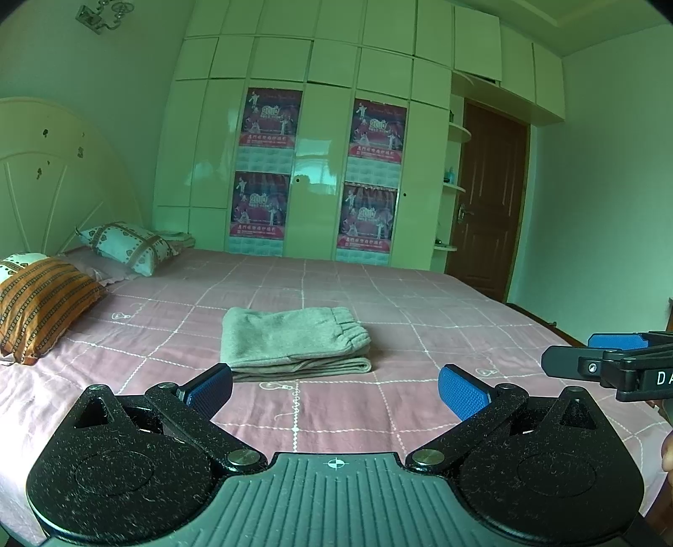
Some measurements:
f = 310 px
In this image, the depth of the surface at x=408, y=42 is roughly 1.79 m.
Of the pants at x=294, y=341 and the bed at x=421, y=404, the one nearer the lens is the bed.
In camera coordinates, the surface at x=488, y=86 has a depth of 2.03 m.
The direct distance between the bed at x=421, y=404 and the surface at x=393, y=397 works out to 0.05 m.
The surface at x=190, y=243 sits 1.99 m from the camera.
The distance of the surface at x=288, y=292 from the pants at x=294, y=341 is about 0.41 m.
